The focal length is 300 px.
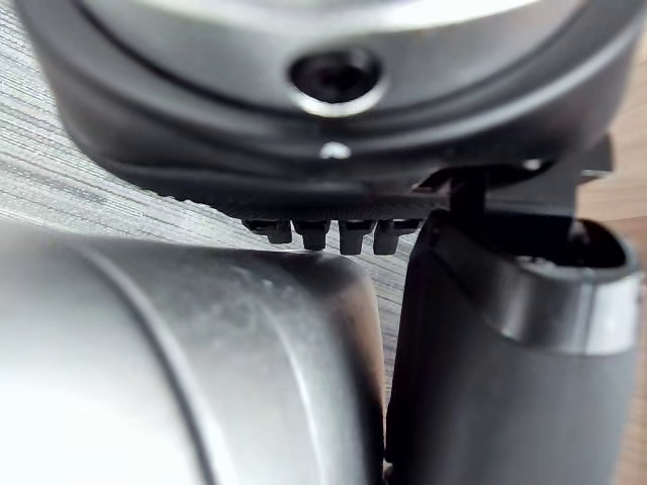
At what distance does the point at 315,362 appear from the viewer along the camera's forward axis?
0.198 ft

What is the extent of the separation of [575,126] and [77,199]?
0.530m

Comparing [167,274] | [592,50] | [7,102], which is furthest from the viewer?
[7,102]

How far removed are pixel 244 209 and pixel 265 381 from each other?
0.047 meters

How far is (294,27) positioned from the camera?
1.48 inches

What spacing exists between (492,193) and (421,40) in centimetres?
2.7

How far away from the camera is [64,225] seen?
0.397 metres

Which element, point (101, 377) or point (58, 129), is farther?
point (58, 129)

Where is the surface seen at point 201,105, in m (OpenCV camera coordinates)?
(-0.020, -0.023, 0.045)

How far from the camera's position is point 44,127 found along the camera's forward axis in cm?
38.4

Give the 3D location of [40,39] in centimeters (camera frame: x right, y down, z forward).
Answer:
(-4.2, -3.1, 4.1)

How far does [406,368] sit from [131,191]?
50.0 centimetres

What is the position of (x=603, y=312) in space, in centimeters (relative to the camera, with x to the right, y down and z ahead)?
(3.5, 0.7, 3.9)

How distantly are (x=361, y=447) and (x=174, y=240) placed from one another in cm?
47.7

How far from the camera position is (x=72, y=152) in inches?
15.71

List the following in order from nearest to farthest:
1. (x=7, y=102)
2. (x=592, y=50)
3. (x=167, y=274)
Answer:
(x=592, y=50)
(x=167, y=274)
(x=7, y=102)

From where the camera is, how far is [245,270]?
71 mm

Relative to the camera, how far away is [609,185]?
0.413 m

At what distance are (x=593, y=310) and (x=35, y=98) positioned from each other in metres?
0.582

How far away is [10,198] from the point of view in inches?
14.59

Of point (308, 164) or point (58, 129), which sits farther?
point (58, 129)

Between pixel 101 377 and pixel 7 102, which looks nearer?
pixel 101 377

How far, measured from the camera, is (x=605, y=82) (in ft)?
0.134
